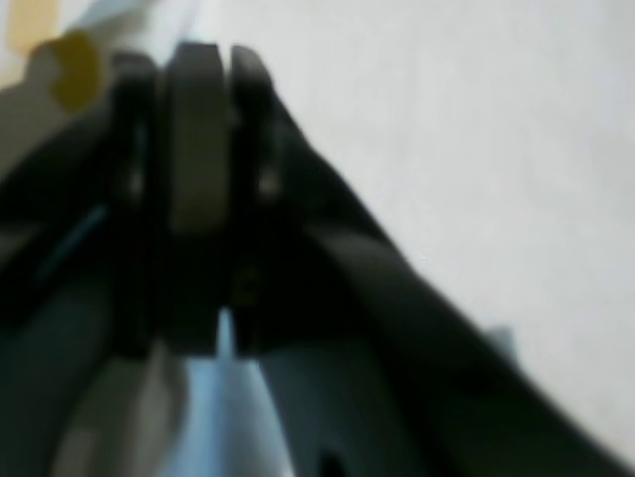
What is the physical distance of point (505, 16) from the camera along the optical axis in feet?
0.416

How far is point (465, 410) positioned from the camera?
0.066 metres

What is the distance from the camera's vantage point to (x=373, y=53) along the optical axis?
0.396 feet

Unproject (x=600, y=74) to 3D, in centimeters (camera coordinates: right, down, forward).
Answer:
(4.8, -2.9, 13.3)

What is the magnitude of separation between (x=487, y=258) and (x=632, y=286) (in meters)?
0.027

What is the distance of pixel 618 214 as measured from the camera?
137 millimetres

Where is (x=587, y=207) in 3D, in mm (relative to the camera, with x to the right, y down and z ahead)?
(45, -6, 136)

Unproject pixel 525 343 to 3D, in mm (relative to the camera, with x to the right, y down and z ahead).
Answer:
(34, 17, 135)

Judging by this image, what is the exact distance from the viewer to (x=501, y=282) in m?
0.133

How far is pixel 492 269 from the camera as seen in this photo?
13.2 centimetres

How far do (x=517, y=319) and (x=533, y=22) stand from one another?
5.0cm

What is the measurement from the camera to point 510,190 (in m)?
0.131

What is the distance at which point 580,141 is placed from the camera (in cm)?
13.3

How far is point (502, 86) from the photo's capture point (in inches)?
5.05
